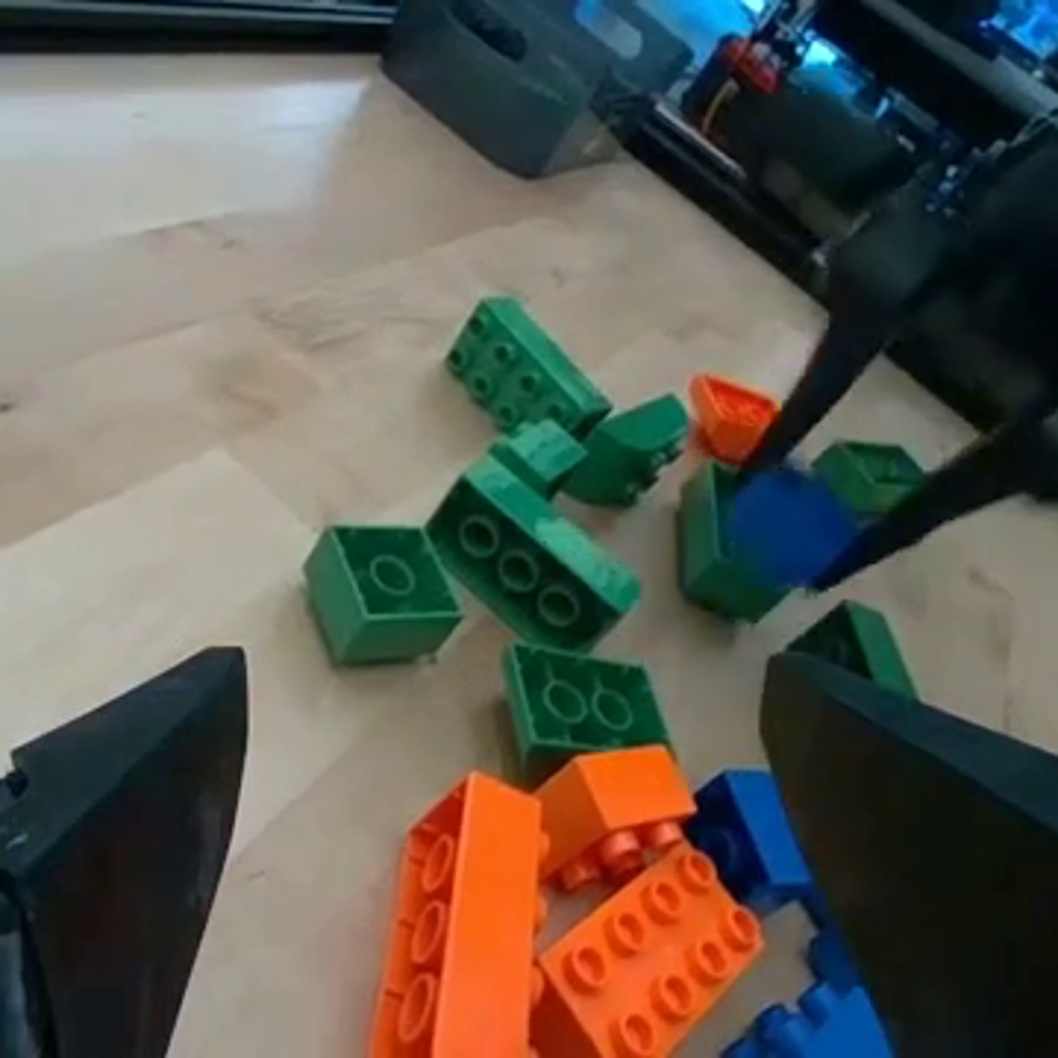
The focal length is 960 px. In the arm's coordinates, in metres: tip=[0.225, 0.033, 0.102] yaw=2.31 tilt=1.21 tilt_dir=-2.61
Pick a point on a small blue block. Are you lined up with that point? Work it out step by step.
Small blue block: at (789, 518)
Going straight down, the gripper lands at: (181, 1032)
Gap right in the picture: about 0.133 m
Gap up in the picture: about 0.139 m
Picture right, in the arm's axes = (cos(yaw), sin(yaw)) = (cos(2.31), sin(2.31)) = (-0.674, 0.739)
Picture up, in the arm's axes = (-sin(yaw), cos(yaw)) = (-0.739, -0.674)
Move = gap right * picture right + gap up * picture up = 0.133 * (-0.674, 0.739) + 0.139 * (-0.739, -0.674) = (-0.192, 0.005) m
Target = tip + move = (0.225, 0.033) + (-0.192, 0.005) = (0.033, 0.038) m
Length of the move = sqrt((-0.192)^2 + 0.005^2) = 0.192 m
Lined up (within 0.02 m)? 0.192 >= 0.02, so no
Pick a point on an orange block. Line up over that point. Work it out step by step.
Orange block: at (468, 906)
Going straight down, the gripper lands at: (181, 1032)
Gap right in the picture: about 0.045 m
Gap up in the picture: about 0.021 m
Picture right, in the arm's axes = (cos(yaw), sin(yaw)) = (cos(2.31), sin(2.31)) = (-0.674, 0.739)
Picture up, in the arm's axes = (-sin(yaw), cos(yaw)) = (-0.739, -0.674)
Move = gap right * picture right + gap up * picture up = 0.045 * (-0.674, 0.739) + 0.021 * (-0.739, -0.674) = (-0.046, 0.019) m
Target = tip + move = (0.225, 0.033) + (-0.046, 0.019) = (0.179, 0.052) m
Length of the move = sqrt((-0.046)^2 + 0.019^2) = 0.050 m
Lined up before moving (within 0.02 m)? 0.050 >= 0.02, so no
